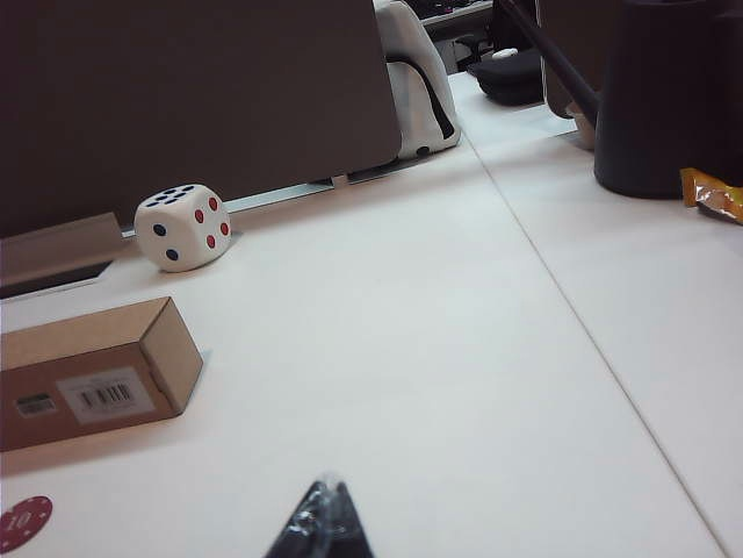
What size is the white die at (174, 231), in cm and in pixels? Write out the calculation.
Physical size ~ 10.6 cm
Endpoints: (140, 245), (225, 211)
Size in pixels = sqrt((225 - 140)**2 + (245 - 211)**2) = 92 px
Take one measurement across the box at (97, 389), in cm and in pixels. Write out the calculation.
Physical size ~ 8.9 cm
Endpoints: (82, 316), (106, 429)
Size in pixels = sqrt((106 - 82)**2 + (429 - 316)**2) = 116 px
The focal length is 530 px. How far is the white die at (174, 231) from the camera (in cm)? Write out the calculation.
Depth = focal length * physical size / size in pixels = 530 * 10.6 / 92 = 61.1 cm
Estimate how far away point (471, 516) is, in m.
0.26
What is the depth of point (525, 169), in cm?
66.7
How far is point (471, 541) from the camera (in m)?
0.25
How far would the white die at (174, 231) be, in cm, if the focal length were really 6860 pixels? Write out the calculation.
Depth = focal length * physical size / size in pixels = 6860 * 10.6 / 92 = 790.4 cm
